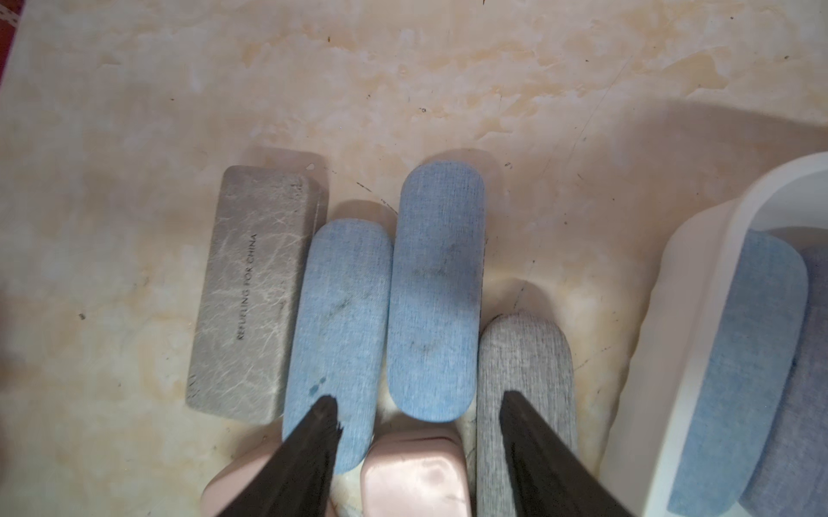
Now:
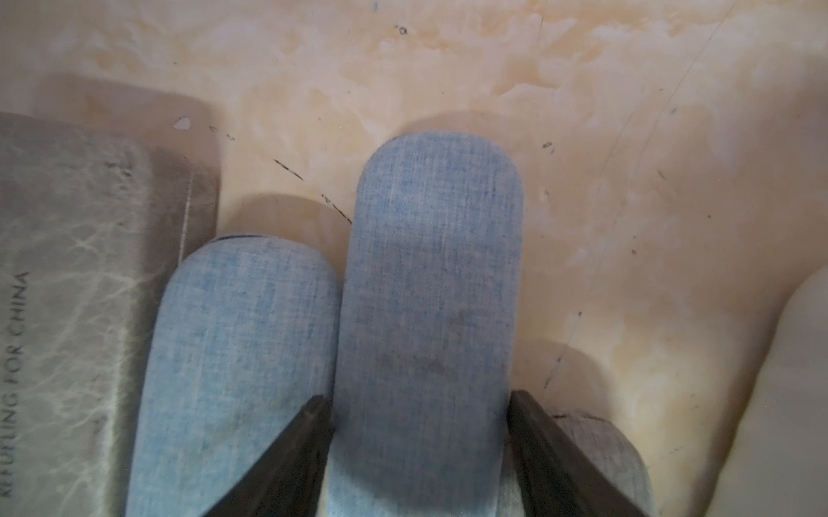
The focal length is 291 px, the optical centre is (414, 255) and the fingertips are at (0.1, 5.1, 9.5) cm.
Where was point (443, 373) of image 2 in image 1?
[444, 275]
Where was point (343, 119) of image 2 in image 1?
[392, 158]
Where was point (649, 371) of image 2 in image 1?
[582, 296]
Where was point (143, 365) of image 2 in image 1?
[302, 278]
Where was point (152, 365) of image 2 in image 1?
[306, 276]
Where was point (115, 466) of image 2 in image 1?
[288, 326]
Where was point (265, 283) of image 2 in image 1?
[358, 237]
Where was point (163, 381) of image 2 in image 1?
[312, 283]
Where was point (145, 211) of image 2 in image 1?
[305, 205]
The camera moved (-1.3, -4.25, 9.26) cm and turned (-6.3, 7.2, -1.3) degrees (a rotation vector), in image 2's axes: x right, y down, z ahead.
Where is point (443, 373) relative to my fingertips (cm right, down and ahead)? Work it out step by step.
Same point in image 1: (444, 275)
Lens distortion: small
Without the rotation = (444, 275) rotated by (6.3, -7.2, 1.3) degrees = (407, 243)
Parallax in y = 243 - 373 = -130 px
Pixels from centre = 243 - 255 = -12 px
Depth = (focal length * move down - pixels from centre * move ahead) / parallax = (291 * (-4.25) - (-12) * 9.26) / (-130) = (-1236.75 - (-111.12)) / (-130) = -1125.63 / (-130) = 8.7 cm
Right of the camera ≈ 0.9 cm
Down from the camera ≈ 3.3 cm
Offset = (right, down, depth) - fingertips = (0.9, 3.3, 8.7) - (0.1, 5.1, 9.5) = (0.8, -1.8, -0.8) cm
Between the fingers? no
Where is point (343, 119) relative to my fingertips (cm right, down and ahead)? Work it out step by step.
Same point in image 1: (392, 158)
Lens distortion: small, but non-square pixels can throw off triangulation
Depth ≈ 12.5 cm
Right of the camera ≈ -3.0 cm
Down from the camera ≈ -5.5 cm
Offset = (right, down, depth) - fingertips = (-3.0, -5.5, 12.5) - (0.1, 5.1, 9.5) = (-3.1, -10.6, 3.0) cm
Between the fingers? no
